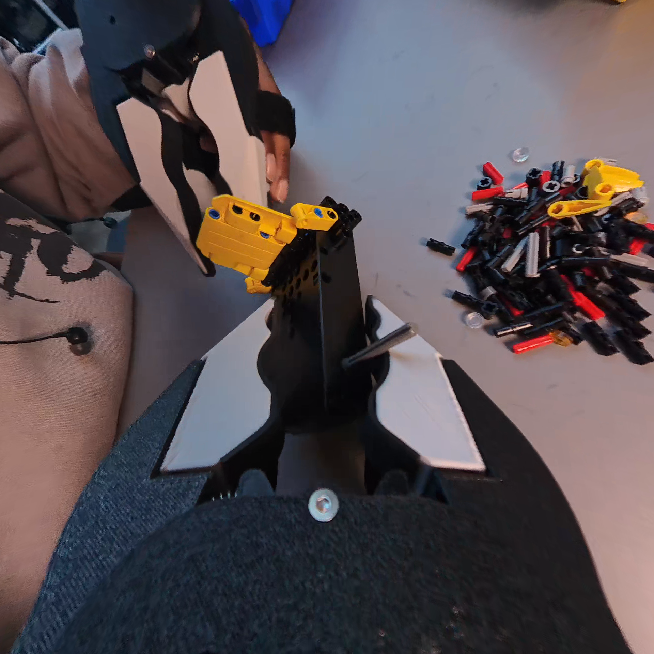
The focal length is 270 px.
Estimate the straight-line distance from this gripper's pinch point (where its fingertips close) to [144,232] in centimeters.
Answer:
26.4

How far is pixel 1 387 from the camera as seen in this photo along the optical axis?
6.97 inches

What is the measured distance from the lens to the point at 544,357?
0.424 ft

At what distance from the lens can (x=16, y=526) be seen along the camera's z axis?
163mm

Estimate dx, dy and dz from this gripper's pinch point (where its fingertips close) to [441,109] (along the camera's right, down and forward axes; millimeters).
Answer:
(82, -142, 44)

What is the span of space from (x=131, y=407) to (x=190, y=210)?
0.169 metres

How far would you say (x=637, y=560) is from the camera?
0.100 metres

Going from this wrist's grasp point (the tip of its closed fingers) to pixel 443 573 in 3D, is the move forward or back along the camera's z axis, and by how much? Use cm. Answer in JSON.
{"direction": "back", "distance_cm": 10.9}

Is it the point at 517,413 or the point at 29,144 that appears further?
the point at 29,144

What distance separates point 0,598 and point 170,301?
202 millimetres

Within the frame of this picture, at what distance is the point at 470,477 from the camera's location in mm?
60

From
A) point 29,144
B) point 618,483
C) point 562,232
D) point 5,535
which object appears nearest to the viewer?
point 618,483

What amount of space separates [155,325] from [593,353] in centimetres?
30.0

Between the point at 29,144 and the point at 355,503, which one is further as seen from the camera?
the point at 29,144

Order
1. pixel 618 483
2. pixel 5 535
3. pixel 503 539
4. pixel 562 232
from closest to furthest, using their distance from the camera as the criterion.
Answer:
pixel 503 539 < pixel 618 483 < pixel 562 232 < pixel 5 535

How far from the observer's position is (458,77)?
0.199 meters

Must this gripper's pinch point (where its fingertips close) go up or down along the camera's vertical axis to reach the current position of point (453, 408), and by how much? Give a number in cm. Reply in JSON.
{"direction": "down", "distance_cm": 3.7}

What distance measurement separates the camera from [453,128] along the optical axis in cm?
18.8

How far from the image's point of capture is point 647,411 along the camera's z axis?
11.1cm

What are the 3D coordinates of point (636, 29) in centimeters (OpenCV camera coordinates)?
(18.0, -17.3, 16.0)

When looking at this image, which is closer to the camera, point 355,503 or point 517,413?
point 355,503

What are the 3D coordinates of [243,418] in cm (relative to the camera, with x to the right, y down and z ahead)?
(-2.2, 2.4, 7.2)

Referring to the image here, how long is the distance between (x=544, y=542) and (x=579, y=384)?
0.102 meters

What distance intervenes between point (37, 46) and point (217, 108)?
3.804 meters

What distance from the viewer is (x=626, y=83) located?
0.153m

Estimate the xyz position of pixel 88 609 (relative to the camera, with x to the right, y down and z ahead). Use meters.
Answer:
(-0.035, 0.041, 0.040)

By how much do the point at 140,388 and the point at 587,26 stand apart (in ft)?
1.324
